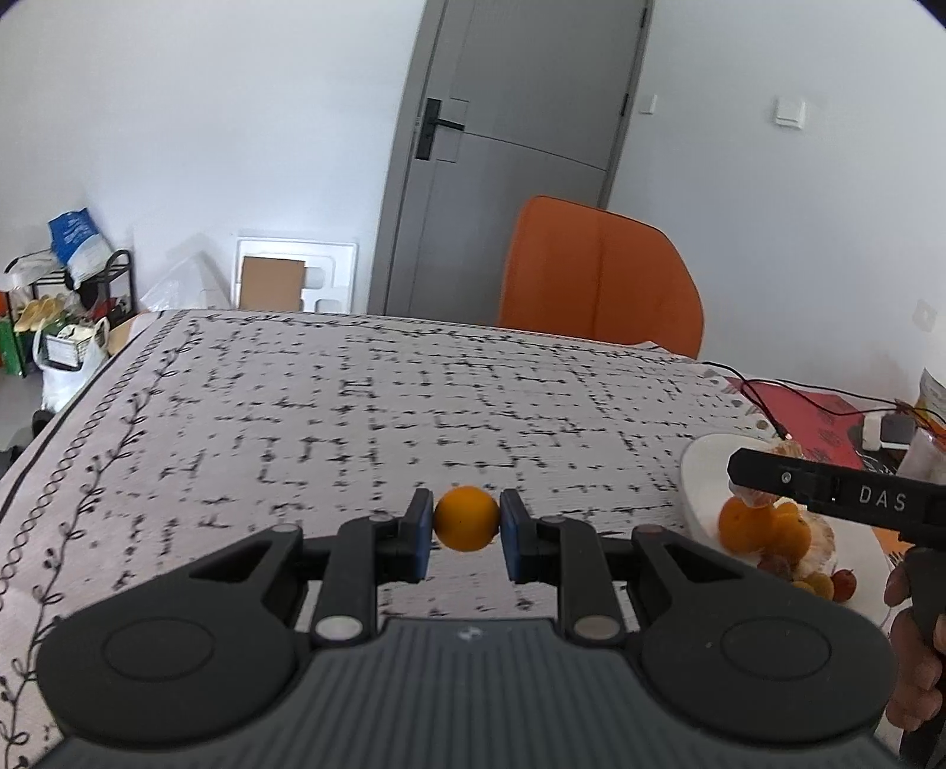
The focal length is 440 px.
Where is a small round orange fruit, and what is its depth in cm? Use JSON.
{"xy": [465, 513], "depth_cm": 12.9}
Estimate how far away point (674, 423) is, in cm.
38.8
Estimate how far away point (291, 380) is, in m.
0.321
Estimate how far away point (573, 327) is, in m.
0.778
